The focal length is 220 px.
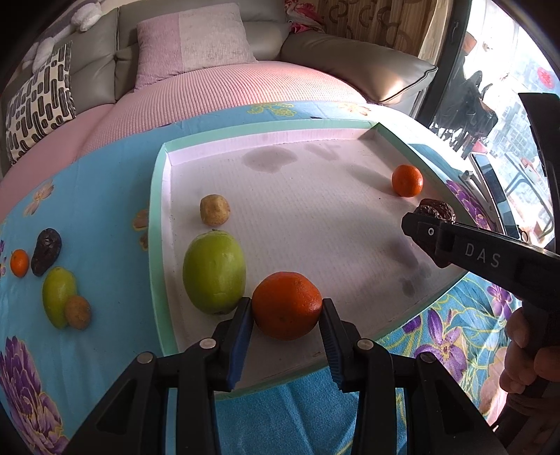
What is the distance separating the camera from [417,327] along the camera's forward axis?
0.435 feet

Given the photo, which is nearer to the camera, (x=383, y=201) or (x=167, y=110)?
(x=383, y=201)

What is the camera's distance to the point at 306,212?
0.589 feet

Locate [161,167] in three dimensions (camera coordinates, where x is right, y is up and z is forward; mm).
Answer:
(-116, 76, 171)

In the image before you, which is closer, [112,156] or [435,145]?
[112,156]

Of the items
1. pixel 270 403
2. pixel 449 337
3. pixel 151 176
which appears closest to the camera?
pixel 270 403

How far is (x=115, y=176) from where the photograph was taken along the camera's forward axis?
19.3 cm

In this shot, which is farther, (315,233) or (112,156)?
(112,156)

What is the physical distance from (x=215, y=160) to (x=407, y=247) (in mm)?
211

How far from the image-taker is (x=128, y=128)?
0.916 ft

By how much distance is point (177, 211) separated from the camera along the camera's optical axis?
6.70 inches

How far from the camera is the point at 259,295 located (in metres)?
0.11

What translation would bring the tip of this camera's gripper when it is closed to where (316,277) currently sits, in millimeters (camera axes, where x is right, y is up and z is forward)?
(23, 13, 18)

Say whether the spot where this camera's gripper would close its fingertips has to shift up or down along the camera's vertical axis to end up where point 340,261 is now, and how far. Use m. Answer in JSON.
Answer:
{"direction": "up", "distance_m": 0.023}

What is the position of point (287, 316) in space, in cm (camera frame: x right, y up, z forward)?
(0.2, -3.4, 10.0)

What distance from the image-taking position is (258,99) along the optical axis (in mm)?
345

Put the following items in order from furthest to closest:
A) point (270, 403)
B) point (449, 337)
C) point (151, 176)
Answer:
point (151, 176), point (449, 337), point (270, 403)

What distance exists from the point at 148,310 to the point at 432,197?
308 millimetres

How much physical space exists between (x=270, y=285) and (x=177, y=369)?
0.199 ft

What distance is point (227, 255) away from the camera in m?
0.12

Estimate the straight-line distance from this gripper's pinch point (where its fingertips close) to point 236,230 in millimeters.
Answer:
68

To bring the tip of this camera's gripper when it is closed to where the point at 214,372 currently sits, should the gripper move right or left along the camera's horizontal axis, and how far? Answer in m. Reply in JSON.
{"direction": "left", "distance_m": 0.024}

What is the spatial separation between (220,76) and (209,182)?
0.41 meters

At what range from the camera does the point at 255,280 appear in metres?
0.14

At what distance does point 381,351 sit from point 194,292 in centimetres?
9.3

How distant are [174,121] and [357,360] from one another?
41.2 cm

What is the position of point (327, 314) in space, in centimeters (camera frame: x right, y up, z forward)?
(2.1, -3.2, 9.8)
